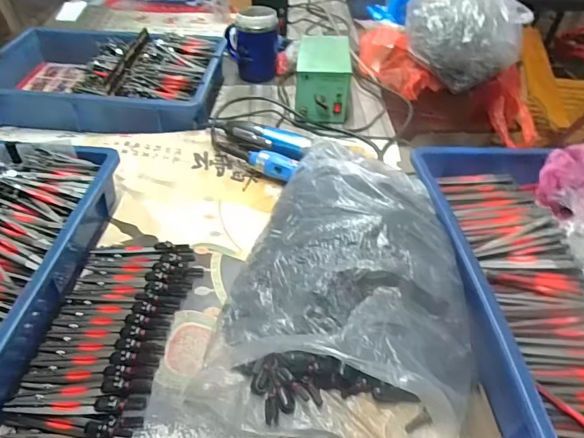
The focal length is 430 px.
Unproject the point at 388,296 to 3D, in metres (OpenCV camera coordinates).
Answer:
(0.091, 0.076, 0.437)

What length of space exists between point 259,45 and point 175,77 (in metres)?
0.21

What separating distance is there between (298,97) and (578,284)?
478 mm

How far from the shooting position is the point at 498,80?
0.92 metres

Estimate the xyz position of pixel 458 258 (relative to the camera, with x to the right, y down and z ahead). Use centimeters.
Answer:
(17.1, 4.1, 48.1)

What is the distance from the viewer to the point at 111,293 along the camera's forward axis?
18.43 inches

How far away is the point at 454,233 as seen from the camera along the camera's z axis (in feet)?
1.62

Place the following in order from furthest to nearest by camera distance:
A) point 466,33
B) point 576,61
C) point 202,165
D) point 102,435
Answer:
point 576,61, point 466,33, point 202,165, point 102,435

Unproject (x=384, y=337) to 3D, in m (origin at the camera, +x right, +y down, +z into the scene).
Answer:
(0.075, 0.098, 0.375)

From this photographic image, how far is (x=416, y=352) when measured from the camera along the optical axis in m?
0.40

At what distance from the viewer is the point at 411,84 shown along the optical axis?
34.85 inches

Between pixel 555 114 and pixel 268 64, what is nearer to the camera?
pixel 268 64

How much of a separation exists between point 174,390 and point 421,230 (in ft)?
1.00

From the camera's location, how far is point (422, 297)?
43.7cm

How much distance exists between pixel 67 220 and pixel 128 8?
0.94 m

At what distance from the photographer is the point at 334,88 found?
745mm

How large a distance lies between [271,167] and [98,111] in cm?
31.0

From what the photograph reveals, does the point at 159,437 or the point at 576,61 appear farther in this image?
the point at 576,61

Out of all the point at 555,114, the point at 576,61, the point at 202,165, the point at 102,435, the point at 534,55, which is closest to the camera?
the point at 102,435

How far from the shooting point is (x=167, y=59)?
0.73m

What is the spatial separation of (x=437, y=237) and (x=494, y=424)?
18.2 centimetres

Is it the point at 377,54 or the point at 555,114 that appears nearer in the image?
the point at 377,54

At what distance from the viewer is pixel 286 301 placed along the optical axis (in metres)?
0.45
